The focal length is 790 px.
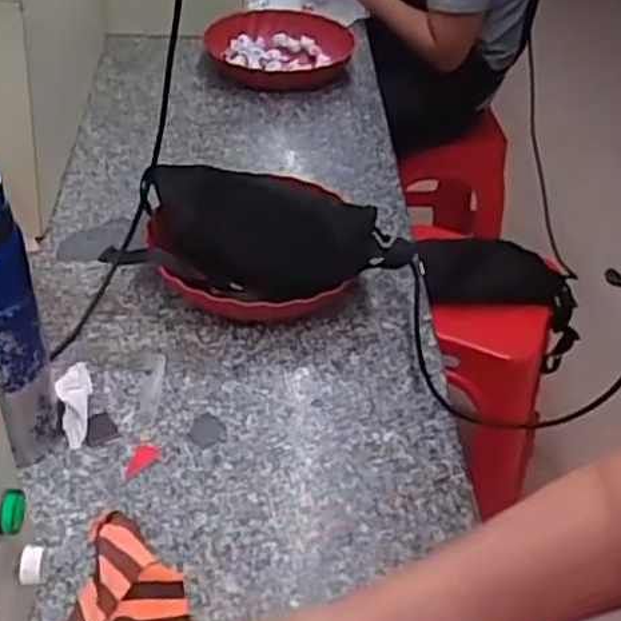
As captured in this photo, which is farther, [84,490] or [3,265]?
[84,490]

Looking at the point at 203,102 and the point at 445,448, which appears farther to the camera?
the point at 203,102

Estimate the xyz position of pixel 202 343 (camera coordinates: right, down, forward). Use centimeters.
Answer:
(-11.2, 3.5, 81.6)

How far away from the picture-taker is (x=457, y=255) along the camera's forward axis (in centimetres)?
127.6

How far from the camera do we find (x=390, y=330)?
85.7cm

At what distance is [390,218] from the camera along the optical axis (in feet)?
3.323

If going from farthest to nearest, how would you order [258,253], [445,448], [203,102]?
[203,102] > [258,253] > [445,448]

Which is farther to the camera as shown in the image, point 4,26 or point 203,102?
point 203,102

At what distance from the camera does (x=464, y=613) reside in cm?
41.0

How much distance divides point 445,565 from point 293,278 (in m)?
0.438

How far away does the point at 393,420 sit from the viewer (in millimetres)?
761

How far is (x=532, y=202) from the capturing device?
1.829 metres

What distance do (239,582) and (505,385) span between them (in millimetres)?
773

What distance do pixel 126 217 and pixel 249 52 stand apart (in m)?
0.472

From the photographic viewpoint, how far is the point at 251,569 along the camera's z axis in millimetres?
631

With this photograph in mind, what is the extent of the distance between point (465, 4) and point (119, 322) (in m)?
0.927

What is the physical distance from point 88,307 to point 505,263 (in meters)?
0.713

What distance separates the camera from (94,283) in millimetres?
873

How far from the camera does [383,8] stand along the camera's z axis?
1480 mm

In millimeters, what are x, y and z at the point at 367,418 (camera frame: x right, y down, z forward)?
(54, 102, 759)

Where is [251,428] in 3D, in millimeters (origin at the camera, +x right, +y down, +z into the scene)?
(-55, 109, 738)

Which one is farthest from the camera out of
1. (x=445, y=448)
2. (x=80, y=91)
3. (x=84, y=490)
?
(x=80, y=91)

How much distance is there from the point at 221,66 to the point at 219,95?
0.081 m
